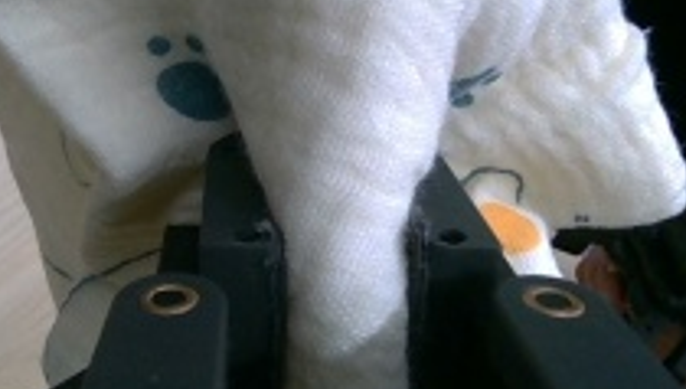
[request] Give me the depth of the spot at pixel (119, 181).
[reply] 10.1cm.
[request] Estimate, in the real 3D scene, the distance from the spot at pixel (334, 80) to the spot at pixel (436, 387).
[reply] 3.7cm.
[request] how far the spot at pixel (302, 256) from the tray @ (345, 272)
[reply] The camera can't see the tray from here.
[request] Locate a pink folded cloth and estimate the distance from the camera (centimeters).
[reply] The camera can't see the pink folded cloth from here.
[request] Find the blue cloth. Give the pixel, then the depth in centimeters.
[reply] I don't see any blue cloth in this image.
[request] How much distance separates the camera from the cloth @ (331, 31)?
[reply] 8.1cm.
